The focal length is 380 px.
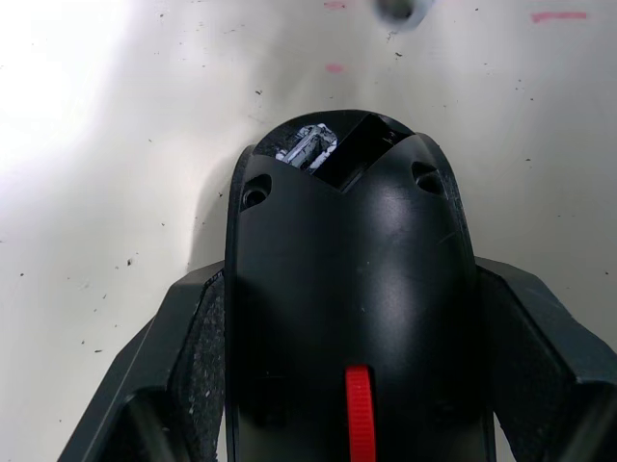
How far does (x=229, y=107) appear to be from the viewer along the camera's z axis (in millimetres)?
135

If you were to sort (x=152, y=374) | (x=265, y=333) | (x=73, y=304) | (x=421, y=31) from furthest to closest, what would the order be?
1. (x=421, y=31)
2. (x=73, y=304)
3. (x=265, y=333)
4. (x=152, y=374)

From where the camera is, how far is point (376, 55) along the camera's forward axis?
0.466ft

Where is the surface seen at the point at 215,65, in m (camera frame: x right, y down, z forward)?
(-0.036, -0.063, 0.143)

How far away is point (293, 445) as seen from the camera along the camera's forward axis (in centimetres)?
7.0

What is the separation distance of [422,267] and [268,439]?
46mm

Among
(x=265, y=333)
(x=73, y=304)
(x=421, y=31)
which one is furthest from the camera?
(x=421, y=31)

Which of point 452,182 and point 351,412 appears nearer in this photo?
point 351,412

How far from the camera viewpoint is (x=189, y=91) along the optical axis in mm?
138

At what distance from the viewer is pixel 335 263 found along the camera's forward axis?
80 mm

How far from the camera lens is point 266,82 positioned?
13.9cm

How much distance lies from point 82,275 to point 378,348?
0.091m

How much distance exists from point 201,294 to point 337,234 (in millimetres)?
31

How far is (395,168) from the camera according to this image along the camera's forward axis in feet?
0.296

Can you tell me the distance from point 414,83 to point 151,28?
10.7 centimetres

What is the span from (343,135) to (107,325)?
0.277 feet

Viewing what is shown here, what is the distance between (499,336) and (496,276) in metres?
0.012

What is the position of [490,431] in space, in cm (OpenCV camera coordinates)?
(3.6, 4.0, 7.4)

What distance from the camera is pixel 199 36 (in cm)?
14.9

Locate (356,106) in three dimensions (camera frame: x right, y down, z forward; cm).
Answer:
(1.6, -4.4, 13.3)

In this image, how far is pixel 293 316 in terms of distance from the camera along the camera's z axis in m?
0.076

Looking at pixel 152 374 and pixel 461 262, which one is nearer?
pixel 152 374

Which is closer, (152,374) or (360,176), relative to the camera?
(152,374)
